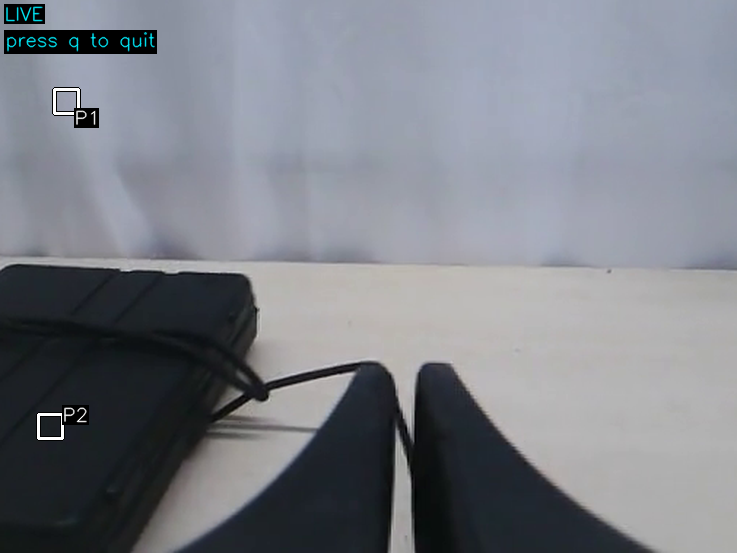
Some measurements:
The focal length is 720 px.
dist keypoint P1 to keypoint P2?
416 mm.
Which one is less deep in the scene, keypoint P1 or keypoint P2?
Keypoint P2.
